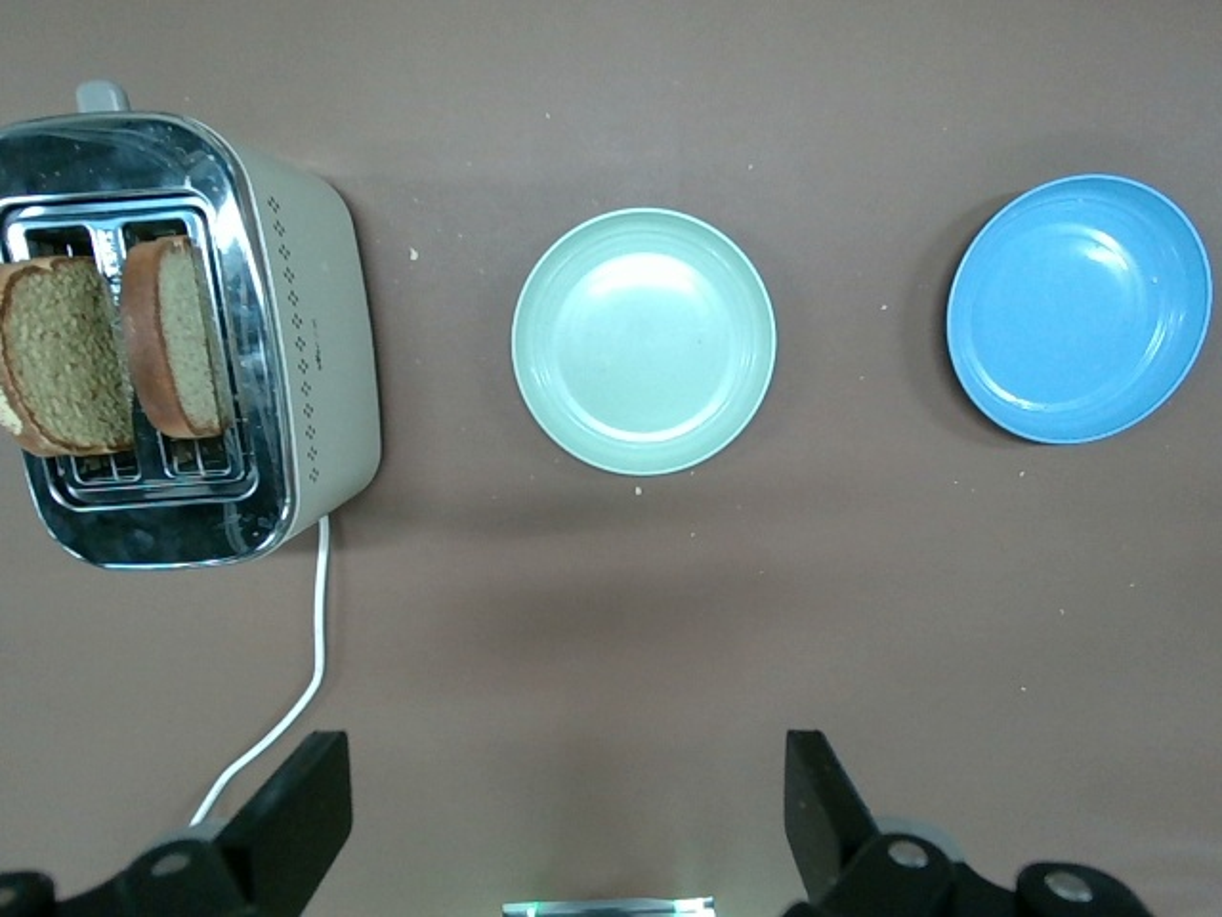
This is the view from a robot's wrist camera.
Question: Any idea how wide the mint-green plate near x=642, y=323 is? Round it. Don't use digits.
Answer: Eight inches.

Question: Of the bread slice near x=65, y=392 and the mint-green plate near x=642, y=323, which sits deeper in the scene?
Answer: The mint-green plate.

